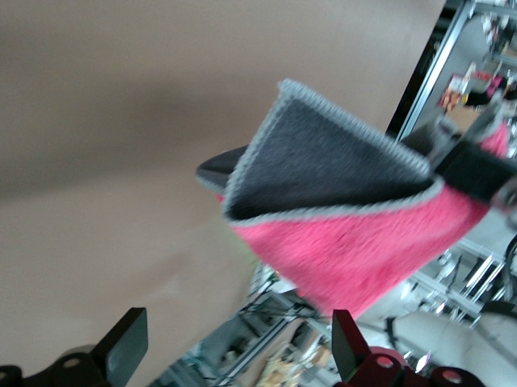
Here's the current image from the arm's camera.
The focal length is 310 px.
To face the towel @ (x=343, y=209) head-on, the hand should translate 2.5 inches right and 2.0 inches up.
The forward distance from the fingertips along the tool axis to the towel is 1.7 inches.
